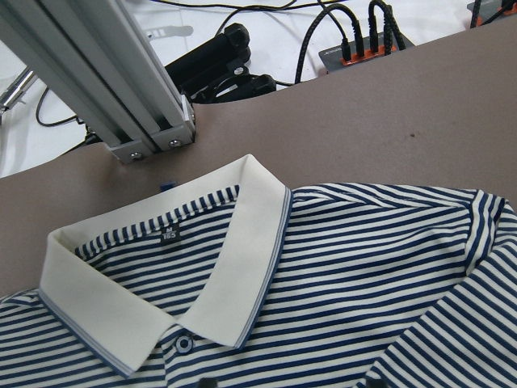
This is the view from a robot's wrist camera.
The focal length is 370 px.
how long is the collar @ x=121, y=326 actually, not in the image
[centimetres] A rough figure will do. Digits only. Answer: 16
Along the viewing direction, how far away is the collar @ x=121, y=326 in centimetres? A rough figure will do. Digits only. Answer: 24
